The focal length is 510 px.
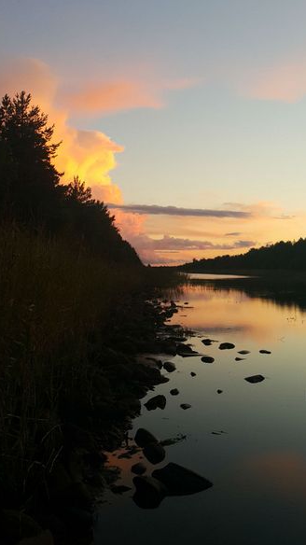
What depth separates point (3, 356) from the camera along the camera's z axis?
18.0ft

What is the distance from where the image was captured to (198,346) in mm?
18559

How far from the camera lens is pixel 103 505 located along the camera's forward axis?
20.3ft

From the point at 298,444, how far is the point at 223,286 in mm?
64101

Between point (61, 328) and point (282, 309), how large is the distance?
1127 inches

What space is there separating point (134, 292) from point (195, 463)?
29.8m

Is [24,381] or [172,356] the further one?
[172,356]

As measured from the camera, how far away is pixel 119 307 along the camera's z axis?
71.4 feet

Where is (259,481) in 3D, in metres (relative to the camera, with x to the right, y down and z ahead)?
(1.44, 2.81, 7.02)

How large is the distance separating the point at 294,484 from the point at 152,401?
4.14 meters

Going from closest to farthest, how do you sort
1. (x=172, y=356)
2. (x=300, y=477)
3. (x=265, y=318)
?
(x=300, y=477)
(x=172, y=356)
(x=265, y=318)

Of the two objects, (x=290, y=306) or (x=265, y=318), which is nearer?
(x=265, y=318)

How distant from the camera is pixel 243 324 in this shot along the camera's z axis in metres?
26.3

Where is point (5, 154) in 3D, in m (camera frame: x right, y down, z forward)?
(-9.88, -7.88, 33.66)

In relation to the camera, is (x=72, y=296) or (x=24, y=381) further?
(x=72, y=296)

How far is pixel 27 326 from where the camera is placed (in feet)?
19.4

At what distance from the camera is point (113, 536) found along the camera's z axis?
5546 millimetres

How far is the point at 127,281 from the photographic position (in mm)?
34962

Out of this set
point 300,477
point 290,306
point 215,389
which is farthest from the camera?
point 290,306

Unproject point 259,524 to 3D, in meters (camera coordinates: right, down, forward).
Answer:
(1.20, 2.83, 5.88)

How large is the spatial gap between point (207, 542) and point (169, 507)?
882 millimetres

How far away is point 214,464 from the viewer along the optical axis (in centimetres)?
759

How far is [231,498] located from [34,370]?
2.94m
